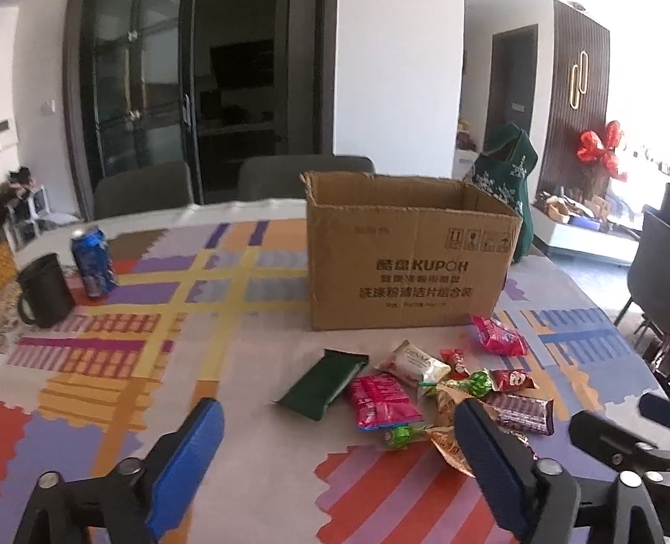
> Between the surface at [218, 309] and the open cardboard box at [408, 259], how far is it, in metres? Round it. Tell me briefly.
Just about 0.25 meters.
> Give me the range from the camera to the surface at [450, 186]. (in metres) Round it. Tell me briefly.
The surface at [450, 186] sits about 0.43 meters away.
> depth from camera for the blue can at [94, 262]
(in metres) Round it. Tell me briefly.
Its depth is about 0.39 meters.
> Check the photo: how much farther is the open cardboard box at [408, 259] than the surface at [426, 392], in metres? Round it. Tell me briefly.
By about 0.04 meters.
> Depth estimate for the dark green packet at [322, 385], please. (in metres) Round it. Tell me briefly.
Estimated at 0.28 meters.
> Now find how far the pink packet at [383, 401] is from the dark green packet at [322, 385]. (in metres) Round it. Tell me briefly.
About 0.06 meters, straight-line.
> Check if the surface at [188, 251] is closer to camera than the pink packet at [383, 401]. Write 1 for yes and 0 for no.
0
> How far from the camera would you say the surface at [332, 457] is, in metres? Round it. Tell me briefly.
0.23 meters.
